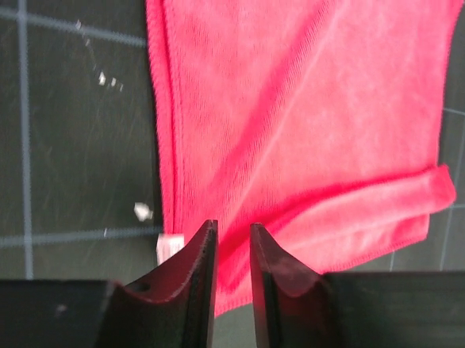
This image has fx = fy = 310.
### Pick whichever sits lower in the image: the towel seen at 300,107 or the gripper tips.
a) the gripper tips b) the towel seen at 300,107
a) the gripper tips

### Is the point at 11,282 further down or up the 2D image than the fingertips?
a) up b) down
b) down

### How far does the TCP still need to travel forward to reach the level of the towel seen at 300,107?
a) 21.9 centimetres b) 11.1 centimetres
b) 11.1 centimetres

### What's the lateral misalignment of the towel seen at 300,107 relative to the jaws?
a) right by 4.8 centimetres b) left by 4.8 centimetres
a) right by 4.8 centimetres

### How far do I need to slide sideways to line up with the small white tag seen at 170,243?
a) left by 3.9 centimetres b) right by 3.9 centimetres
a) left by 3.9 centimetres

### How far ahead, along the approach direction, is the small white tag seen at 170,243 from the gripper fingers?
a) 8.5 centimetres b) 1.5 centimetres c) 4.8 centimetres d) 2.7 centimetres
b) 1.5 centimetres

